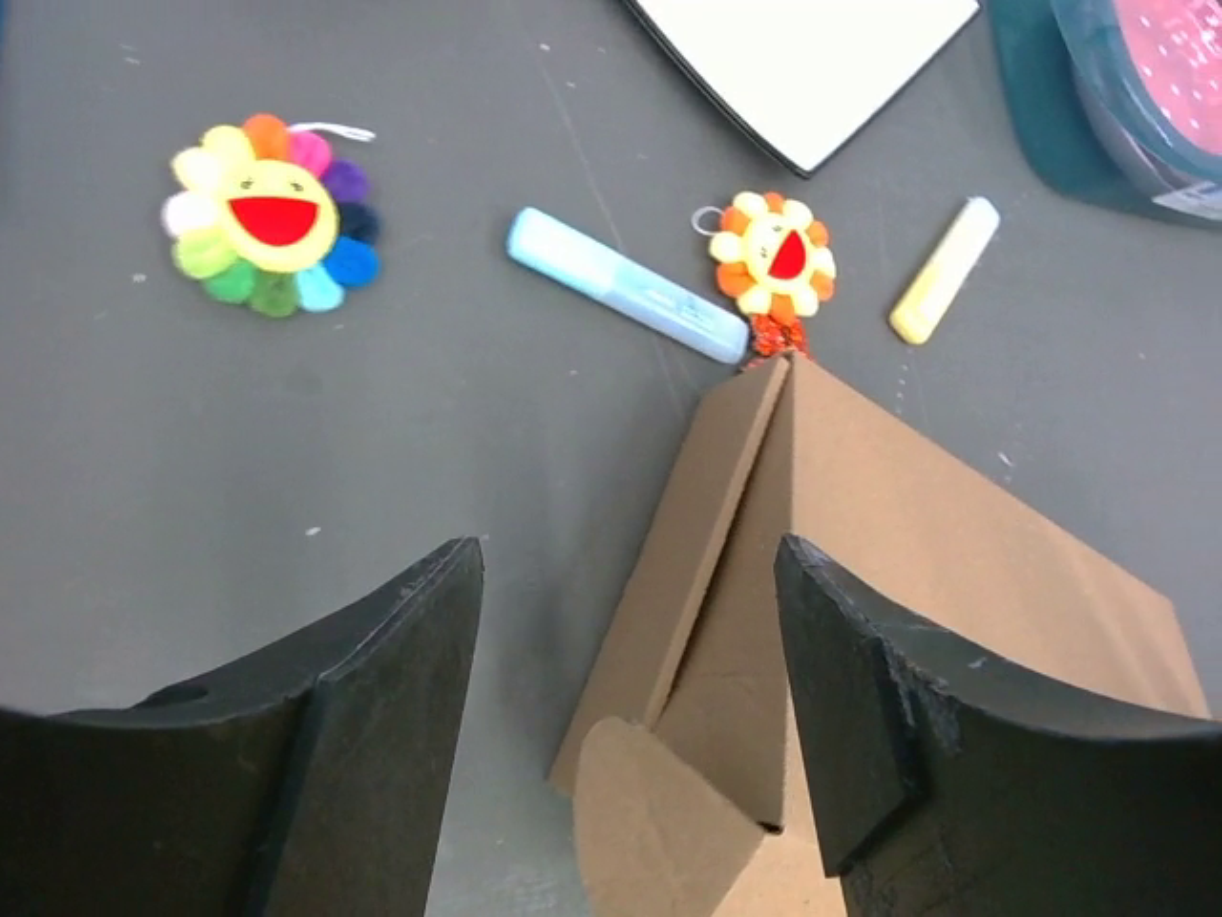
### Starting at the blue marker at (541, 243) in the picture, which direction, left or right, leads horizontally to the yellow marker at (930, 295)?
Right

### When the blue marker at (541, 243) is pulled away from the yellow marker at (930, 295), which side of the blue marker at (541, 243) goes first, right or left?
Left

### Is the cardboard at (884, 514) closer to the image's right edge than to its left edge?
Yes

